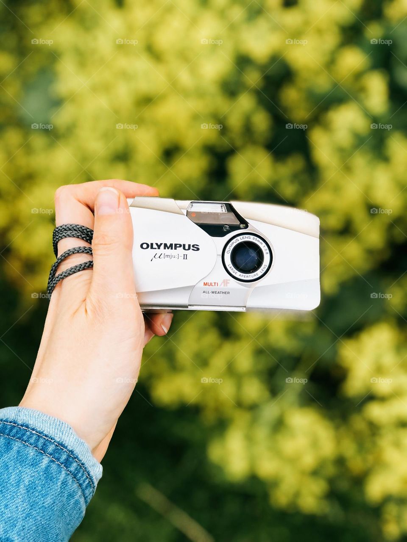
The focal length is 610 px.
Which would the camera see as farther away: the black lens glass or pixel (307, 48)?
Pixel (307, 48) is deeper.
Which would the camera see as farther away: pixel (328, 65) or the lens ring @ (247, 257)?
Pixel (328, 65) is deeper.
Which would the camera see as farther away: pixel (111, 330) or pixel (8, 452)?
Pixel (111, 330) is deeper.
